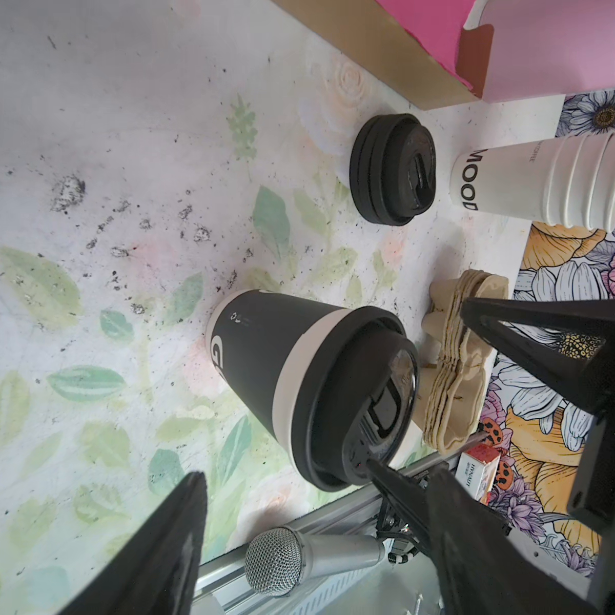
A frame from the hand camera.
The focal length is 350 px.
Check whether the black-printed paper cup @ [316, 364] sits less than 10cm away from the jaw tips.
yes

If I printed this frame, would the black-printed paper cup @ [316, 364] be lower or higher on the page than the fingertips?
higher

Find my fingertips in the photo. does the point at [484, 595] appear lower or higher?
lower

